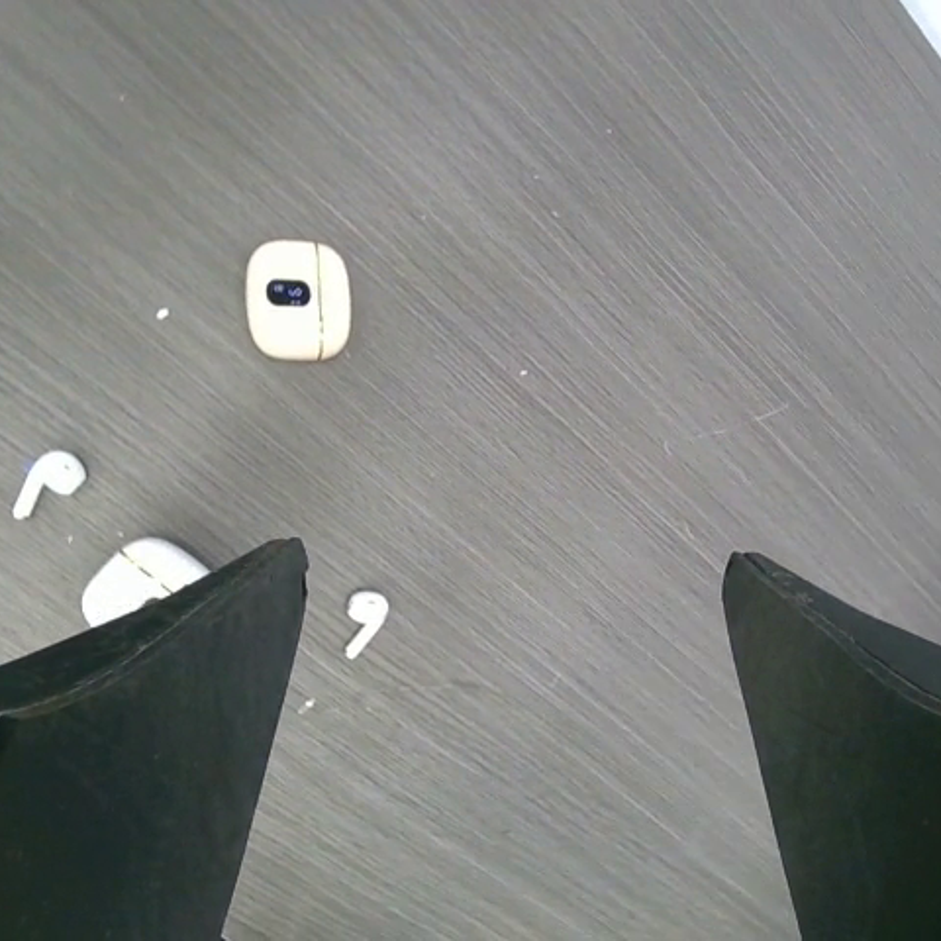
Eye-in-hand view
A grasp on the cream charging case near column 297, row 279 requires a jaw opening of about 4 cm.
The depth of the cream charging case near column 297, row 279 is 33 cm.
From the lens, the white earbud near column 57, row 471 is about 31 cm away.
